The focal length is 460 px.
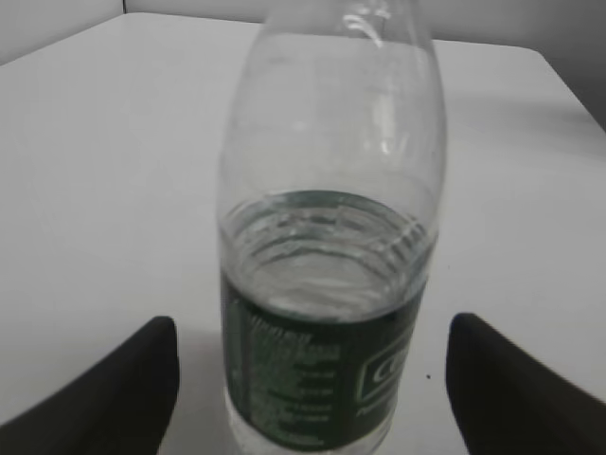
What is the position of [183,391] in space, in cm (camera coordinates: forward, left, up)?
(19.0, 4.9, -7.3)

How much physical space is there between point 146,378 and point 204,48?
54.7 centimetres

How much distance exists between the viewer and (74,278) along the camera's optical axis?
0.791ft

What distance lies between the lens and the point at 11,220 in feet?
0.915

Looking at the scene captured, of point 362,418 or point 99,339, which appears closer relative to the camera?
point 362,418

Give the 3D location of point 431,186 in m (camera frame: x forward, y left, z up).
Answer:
(0.330, -0.091, 0.018)

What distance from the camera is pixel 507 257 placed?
0.883 ft

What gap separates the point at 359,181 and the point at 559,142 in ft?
0.646

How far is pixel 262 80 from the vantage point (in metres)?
0.456

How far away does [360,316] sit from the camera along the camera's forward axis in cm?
11.5

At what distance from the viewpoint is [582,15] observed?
0.622m

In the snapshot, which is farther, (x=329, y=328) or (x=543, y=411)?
(x=329, y=328)

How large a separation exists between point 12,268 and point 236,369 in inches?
6.62

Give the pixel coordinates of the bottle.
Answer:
[328, 275]

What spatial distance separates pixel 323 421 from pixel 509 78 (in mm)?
507

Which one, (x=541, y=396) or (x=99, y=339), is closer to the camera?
(x=541, y=396)

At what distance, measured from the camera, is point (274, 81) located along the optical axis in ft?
1.474

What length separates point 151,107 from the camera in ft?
1.402
